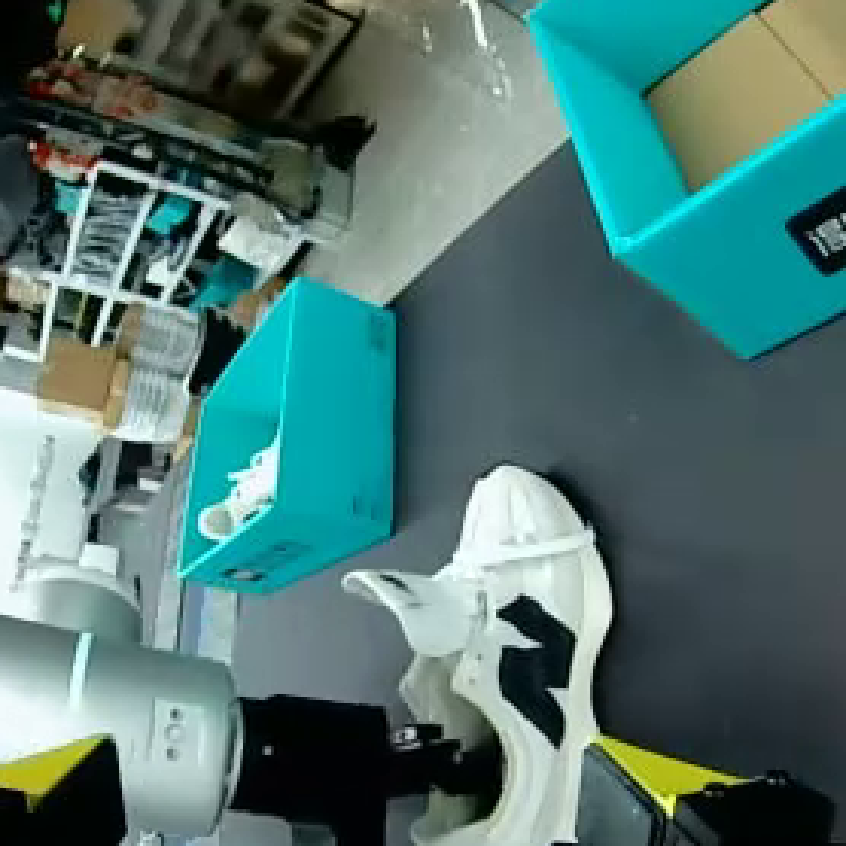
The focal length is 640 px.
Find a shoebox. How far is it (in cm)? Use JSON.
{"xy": [305, 388], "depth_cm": 67.6}
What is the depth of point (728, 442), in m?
0.35
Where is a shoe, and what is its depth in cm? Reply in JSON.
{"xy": [509, 619], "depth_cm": 39.8}
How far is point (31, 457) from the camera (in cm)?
463.3
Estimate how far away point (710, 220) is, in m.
0.24
